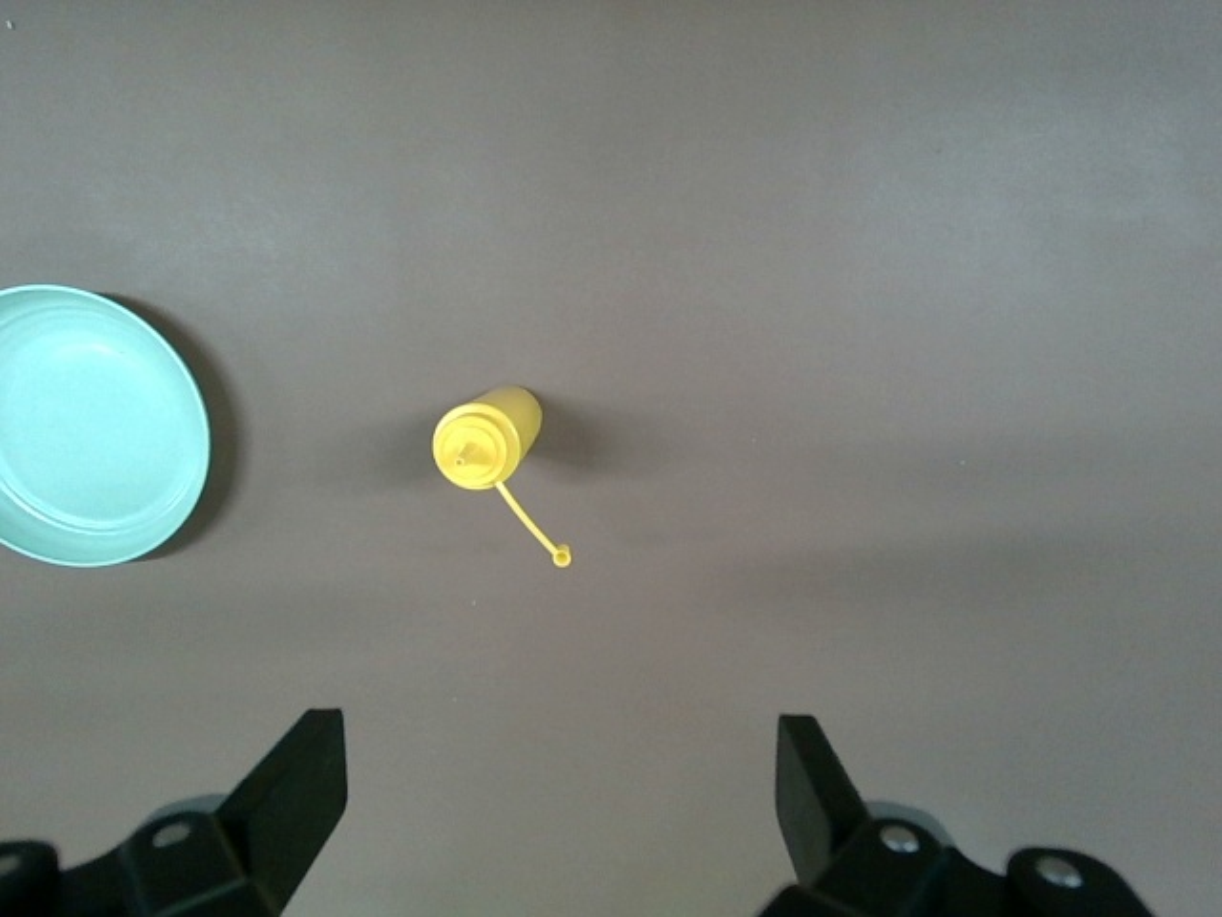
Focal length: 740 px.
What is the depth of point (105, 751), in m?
0.587
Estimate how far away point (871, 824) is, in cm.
10.9
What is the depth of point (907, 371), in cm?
53.0
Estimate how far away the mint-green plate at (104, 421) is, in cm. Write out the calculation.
True span ≈ 18.8 cm
Edge pixels: (105, 300), (105, 564)
Span in the image = 564 - 300 = 264 px
Depth = focal length · true span / span in the image = 740 · 18.8 / 264 = 52.7 cm
